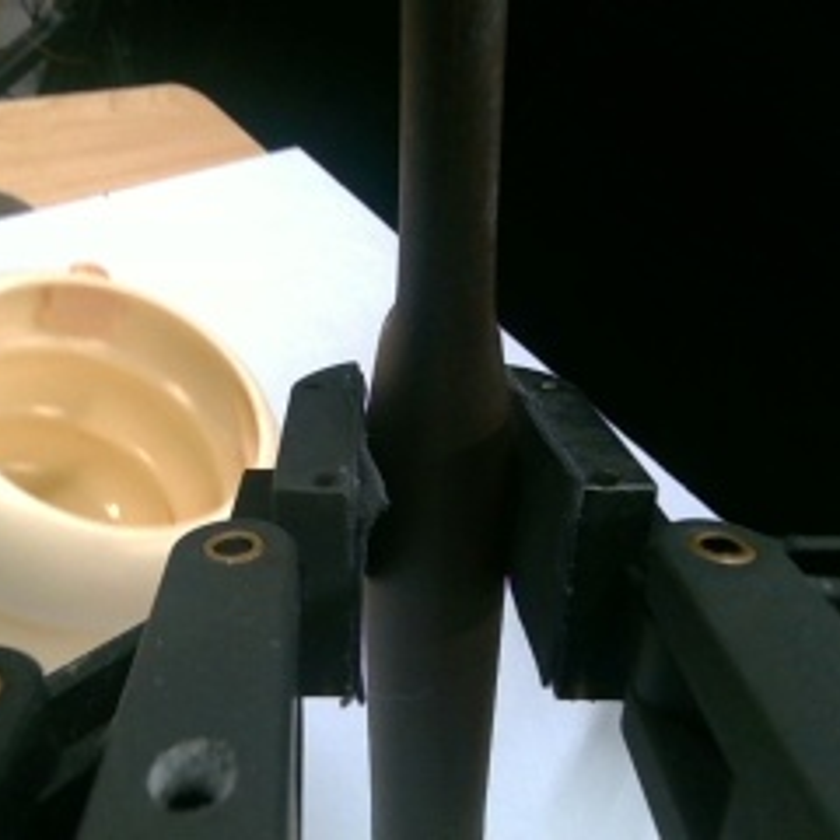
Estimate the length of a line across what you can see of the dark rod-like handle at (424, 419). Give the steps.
Real span ≈ 1.8 cm
Endpoints: (368, 418), (512, 421)
Span in pixels = √((512 - 368)² + (421 - 418)²) = 144 px
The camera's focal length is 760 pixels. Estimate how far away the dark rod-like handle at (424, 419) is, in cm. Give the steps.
Depth = focal length × real span / span in pixels = 760 × 1.8 / 144 = 9.5 cm
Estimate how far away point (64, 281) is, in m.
0.21
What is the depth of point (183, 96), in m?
0.57
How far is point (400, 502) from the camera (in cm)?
9.4
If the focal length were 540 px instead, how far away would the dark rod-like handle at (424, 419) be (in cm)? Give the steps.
Depth = focal length × real span / span in pixels = 540 × 1.8 / 144 = 6.8 cm
